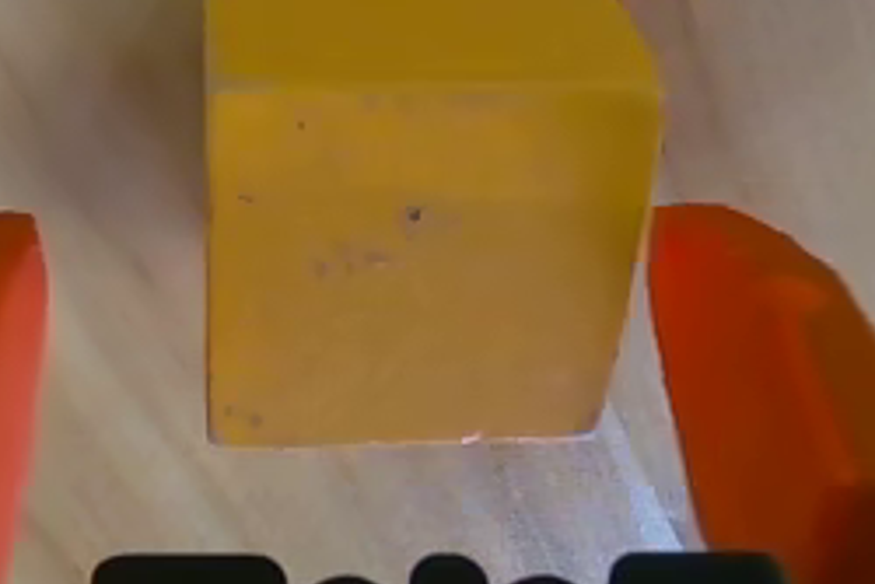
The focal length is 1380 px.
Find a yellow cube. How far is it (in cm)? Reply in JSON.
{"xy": [428, 82], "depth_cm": 11.4}
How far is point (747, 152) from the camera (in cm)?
16.5
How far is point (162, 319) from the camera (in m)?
0.172
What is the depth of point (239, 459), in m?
0.185
